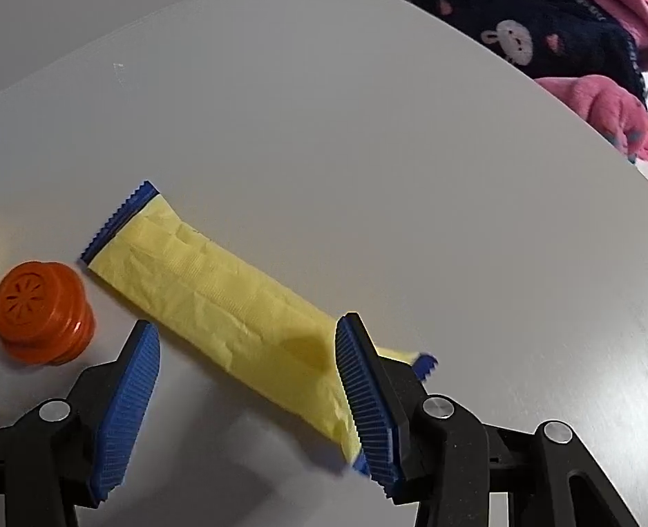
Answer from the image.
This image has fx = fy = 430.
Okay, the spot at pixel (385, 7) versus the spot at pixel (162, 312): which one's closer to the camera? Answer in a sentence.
Of the spot at pixel (385, 7) and the spot at pixel (162, 312), the camera is closer to the spot at pixel (162, 312).
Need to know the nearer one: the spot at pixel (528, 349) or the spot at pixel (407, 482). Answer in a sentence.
Of the spot at pixel (528, 349) and the spot at pixel (407, 482), the shallower in depth is the spot at pixel (407, 482).
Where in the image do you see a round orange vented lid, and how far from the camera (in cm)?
(42, 322), 12.9 centimeters
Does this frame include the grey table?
yes
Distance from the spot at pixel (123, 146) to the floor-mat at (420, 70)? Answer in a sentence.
I can't tell, because I don't see any floor-mat.
